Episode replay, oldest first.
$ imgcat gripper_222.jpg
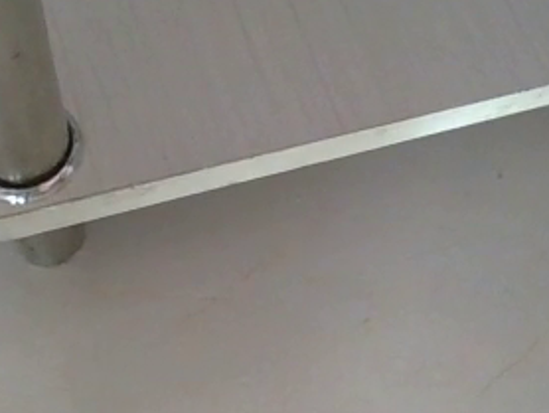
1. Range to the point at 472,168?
29.4 cm
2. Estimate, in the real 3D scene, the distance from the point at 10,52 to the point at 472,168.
19.3 cm
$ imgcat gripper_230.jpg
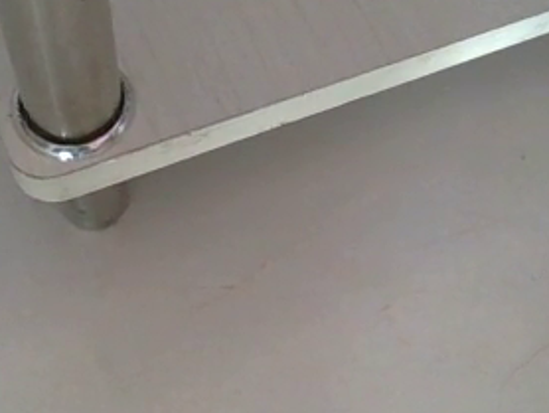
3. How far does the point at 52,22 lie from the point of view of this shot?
15.4 cm
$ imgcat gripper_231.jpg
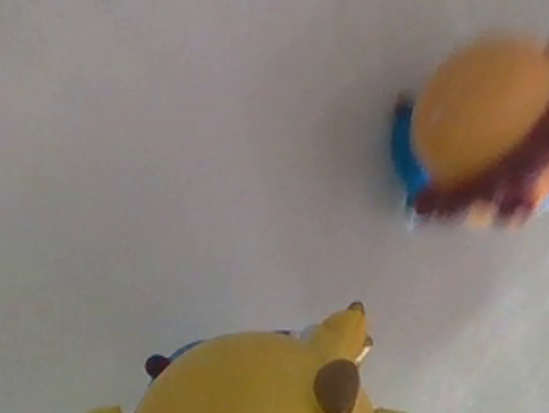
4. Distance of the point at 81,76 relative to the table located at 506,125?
7.2 cm
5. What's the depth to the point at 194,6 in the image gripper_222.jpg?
22.7 cm
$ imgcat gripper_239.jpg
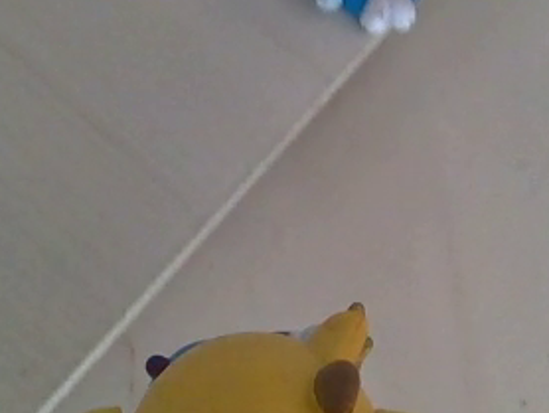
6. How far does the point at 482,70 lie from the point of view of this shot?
24.5 cm
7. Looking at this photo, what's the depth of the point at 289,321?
21.7 cm
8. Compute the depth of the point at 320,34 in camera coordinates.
16.7 cm
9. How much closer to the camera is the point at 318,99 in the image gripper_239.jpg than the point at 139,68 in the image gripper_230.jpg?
4.2 cm
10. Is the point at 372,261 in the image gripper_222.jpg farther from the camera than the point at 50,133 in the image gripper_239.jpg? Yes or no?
yes
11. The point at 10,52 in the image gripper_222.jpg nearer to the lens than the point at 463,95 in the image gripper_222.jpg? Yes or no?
yes
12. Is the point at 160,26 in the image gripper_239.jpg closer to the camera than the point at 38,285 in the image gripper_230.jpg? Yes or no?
yes
